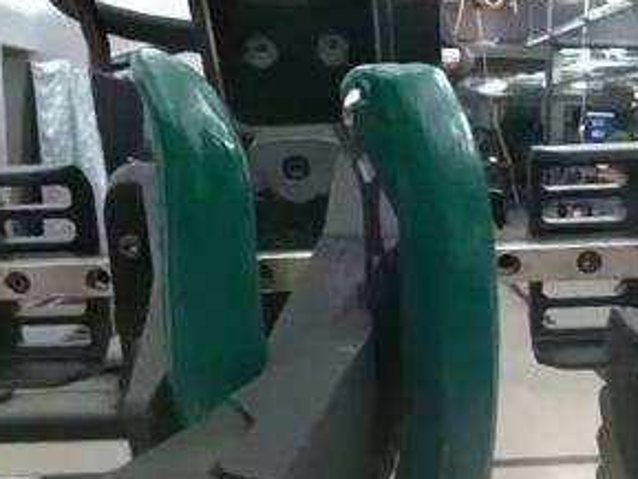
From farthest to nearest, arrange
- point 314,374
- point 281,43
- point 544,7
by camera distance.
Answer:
1. point 544,7
2. point 281,43
3. point 314,374

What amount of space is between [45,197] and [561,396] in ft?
11.786

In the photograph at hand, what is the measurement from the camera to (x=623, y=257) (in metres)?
0.165

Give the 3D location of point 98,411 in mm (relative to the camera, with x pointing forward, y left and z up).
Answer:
(1106, 315, -250)

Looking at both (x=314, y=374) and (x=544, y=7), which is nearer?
(x=314, y=374)

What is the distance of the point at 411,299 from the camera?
0.291 ft

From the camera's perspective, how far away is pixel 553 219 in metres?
0.174

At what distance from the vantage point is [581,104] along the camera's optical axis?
567.3 centimetres

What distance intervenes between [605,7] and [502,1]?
2.761 feet

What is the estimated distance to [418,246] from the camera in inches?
3.38

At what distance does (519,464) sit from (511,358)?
124.8 cm

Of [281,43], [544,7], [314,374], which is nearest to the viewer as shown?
[314,374]

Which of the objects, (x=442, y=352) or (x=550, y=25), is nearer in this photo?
(x=442, y=352)

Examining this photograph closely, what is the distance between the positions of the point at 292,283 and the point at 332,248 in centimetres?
3.6

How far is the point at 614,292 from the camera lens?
0.177 m

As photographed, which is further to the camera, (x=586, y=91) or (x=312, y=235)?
(x=586, y=91)

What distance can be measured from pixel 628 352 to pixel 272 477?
56 millimetres

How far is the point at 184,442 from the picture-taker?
0.222ft

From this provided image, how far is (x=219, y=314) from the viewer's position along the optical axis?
97mm

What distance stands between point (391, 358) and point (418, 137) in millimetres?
33

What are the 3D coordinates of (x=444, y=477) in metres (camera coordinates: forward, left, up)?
(0.094, -0.017, -0.032)

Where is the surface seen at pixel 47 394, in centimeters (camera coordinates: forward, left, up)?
(115.9, 40.3, -23.3)

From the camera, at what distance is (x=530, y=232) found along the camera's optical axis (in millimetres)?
177
